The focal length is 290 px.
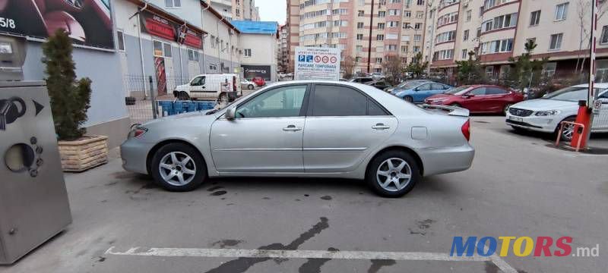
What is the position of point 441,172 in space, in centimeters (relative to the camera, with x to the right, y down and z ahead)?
(186, 49, 388)

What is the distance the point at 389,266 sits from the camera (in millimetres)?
2520

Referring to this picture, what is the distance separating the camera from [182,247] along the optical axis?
2.73 metres

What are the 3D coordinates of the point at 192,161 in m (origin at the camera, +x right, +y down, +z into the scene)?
(-1.50, 0.33, 3.88)

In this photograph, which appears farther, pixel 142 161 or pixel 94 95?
pixel 94 95

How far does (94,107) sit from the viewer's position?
5.98 metres

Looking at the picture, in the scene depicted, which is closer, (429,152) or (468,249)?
(468,249)

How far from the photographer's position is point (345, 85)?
13.0ft

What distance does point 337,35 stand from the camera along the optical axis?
67.1 metres

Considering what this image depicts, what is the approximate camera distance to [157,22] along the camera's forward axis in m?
18.8

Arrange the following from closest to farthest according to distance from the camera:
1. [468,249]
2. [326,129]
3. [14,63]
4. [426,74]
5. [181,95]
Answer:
[468,249] < [326,129] < [14,63] < [181,95] < [426,74]

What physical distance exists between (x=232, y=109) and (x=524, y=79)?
19.5 metres

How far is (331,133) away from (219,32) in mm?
33609

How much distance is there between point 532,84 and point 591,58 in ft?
42.6

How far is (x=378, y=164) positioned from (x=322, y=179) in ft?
3.42

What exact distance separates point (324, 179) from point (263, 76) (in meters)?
43.8

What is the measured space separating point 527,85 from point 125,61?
74.9ft

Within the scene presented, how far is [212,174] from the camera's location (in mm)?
3928

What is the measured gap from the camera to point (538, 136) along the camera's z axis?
8352 mm

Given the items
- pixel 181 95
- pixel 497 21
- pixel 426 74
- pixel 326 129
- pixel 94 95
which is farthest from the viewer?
pixel 426 74

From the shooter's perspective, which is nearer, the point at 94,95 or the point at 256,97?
the point at 256,97

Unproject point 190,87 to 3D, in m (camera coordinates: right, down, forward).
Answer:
(-6.80, -2.93, 17.25)

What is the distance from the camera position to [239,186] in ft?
13.8
